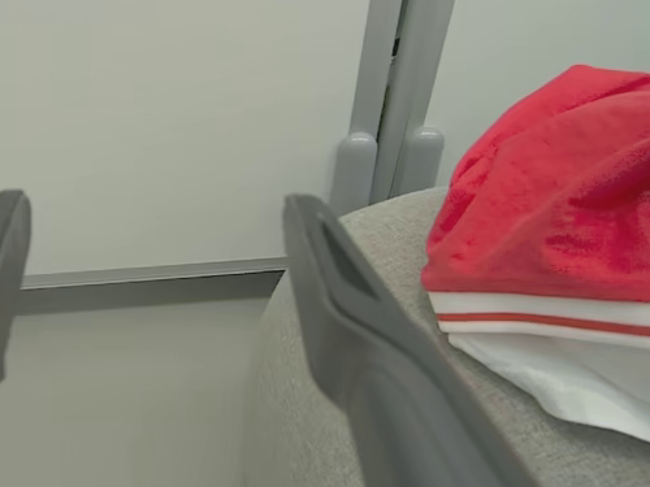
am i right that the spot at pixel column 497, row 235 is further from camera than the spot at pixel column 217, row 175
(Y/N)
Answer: N
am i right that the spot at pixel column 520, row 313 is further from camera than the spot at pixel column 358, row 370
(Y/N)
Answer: Y
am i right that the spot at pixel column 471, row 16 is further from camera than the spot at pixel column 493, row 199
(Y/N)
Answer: Y
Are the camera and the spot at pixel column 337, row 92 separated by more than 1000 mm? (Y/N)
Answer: N
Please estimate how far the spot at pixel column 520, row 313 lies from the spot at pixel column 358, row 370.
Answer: approx. 197 mm
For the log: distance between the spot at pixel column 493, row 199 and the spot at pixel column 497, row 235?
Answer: approx. 18 mm
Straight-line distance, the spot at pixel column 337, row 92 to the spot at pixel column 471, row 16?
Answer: approx. 138 mm
